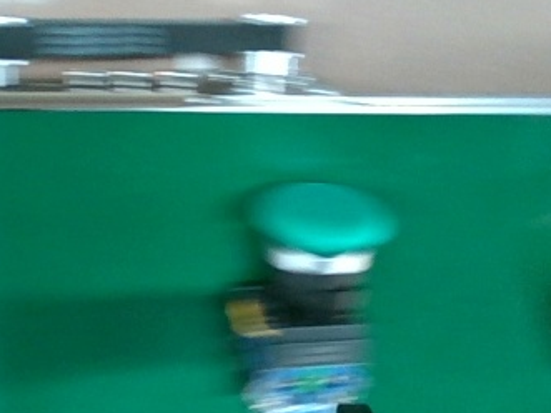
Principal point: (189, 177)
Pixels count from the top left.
Roughly where is the green-capped button relative to the camera, in centimeters? Use x right, y down, z forward for the axes and give x, y, z. -> [4.1, 1.4, 21.3]
